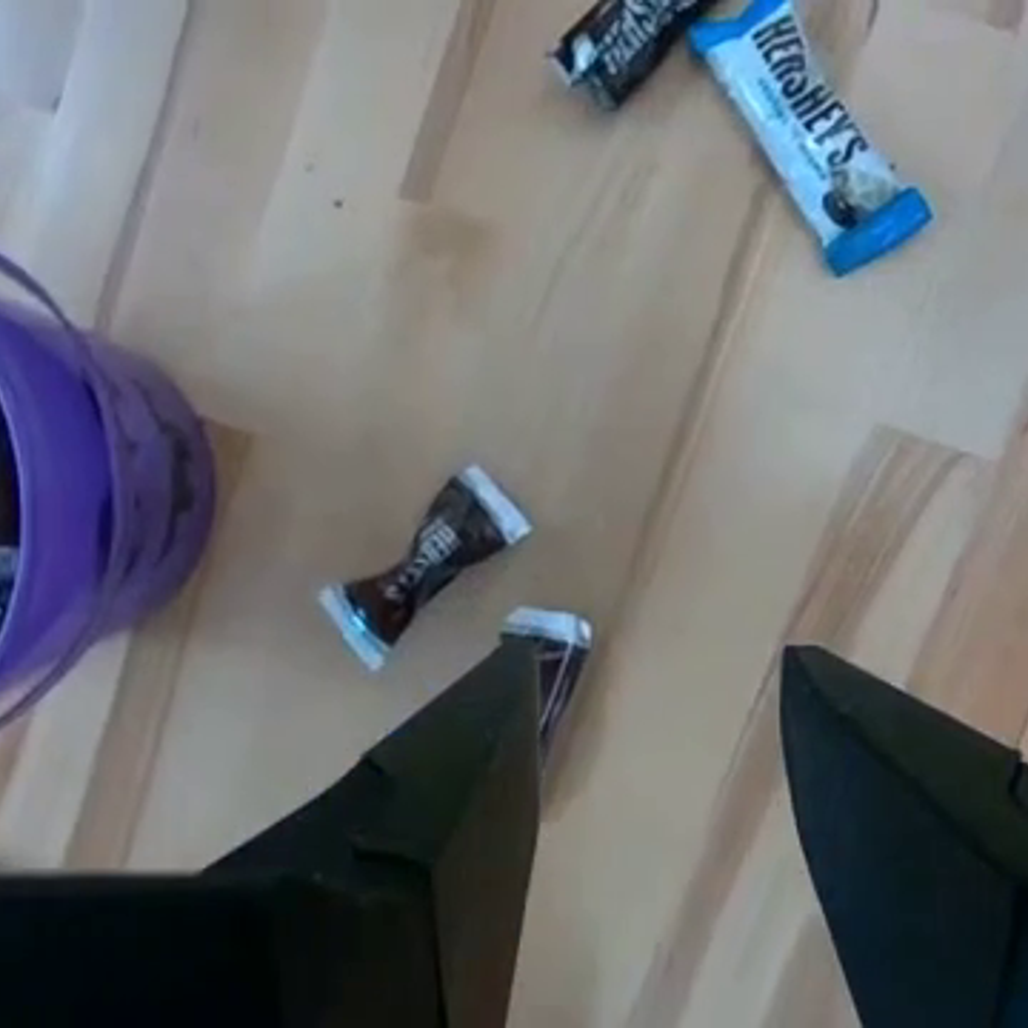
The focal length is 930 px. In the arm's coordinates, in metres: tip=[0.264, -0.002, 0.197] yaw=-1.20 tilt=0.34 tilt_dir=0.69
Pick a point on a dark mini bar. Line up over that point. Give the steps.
Dark mini bar: at (424, 561)
Going straight down, the gripper lands at: (680, 564)
Gap right in the image ≈ -0.083 m
Gap up in the image ≈ 0.002 m
Image right, in the arm's axes = (cos(yaw), sin(yaw)) = (cos(-1.20), sin(-1.20)) = (0.362, -0.932)
Image up, in the arm's axes = (-sin(yaw), cos(yaw)) = (0.932, 0.362)
Move = gap right · image right + gap up · image up = -0.083 · (0.362, -0.932) + 0.002 · (0.932, 0.362) = (-0.028, 0.078) m
Goal = tip + move = (0.264, -0.002) + (-0.028, 0.078) = (0.236, 0.076) m
Length of the move = √((-0.028)² + 0.078²) = 0.083 m
Lined up to begin with (within 0.02 m)? 0.083 ≥ 0.02, so no
